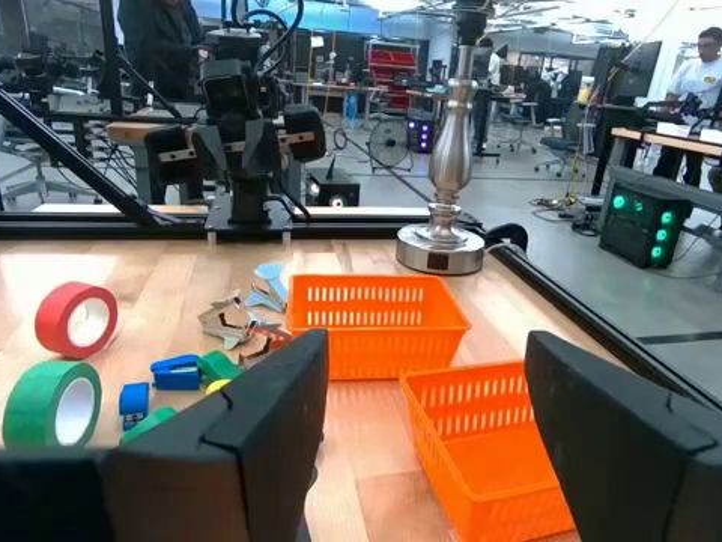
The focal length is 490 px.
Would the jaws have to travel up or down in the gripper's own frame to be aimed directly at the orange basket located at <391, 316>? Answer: down
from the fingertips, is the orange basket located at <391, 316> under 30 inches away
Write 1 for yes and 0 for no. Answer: 1
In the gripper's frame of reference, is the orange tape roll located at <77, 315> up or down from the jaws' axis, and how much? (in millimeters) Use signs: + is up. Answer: -129
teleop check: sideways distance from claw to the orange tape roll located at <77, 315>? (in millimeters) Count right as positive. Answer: -281
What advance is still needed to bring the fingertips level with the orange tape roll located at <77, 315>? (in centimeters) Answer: 28.5
